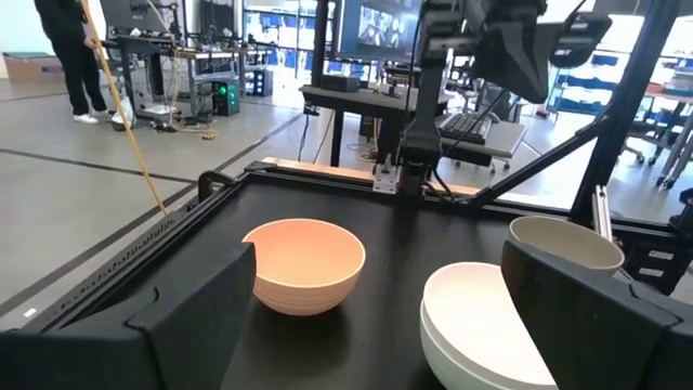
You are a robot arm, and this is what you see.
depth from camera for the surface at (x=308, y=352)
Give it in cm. 37.8
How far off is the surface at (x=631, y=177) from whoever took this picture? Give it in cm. 378.9
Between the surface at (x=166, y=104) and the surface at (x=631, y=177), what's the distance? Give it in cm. 523.7
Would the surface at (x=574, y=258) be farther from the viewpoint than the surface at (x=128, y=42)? no
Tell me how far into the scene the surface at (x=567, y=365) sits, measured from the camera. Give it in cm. 8.1
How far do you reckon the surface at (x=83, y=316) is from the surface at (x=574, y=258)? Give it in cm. 66.8
